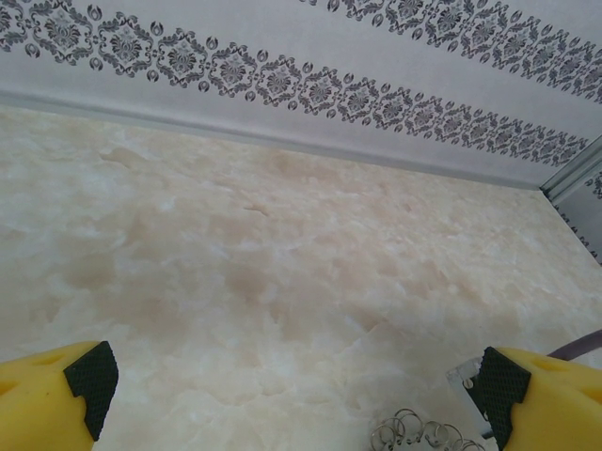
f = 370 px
point column 451, row 415 camera depth (cm): 34.1
farthest of point column 100, row 16 and point column 129, row 363: point column 100, row 16
point column 124, row 270 z-depth (cm): 31.8
point column 90, row 34/point column 560, row 310 farther from lens: point column 560, row 310
d(point column 129, row 363, point column 124, row 270) (cm): 8.2
point column 453, row 163 z-depth (cm): 66.4
